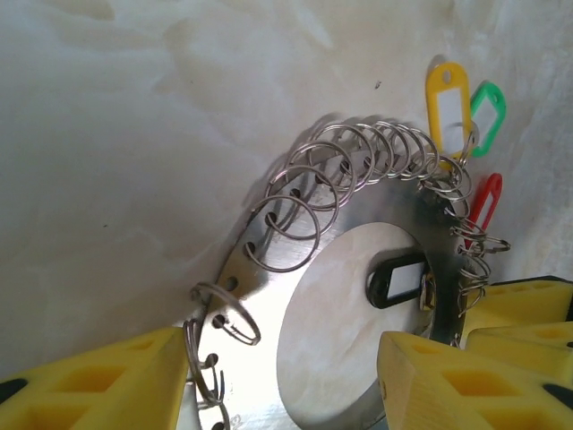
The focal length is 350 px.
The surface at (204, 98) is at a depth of 0.094m.
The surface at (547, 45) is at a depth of 0.235m.
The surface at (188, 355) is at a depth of 0.095m.
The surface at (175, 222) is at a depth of 0.094m.
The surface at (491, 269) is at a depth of 0.224m.
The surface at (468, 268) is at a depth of 0.181m.
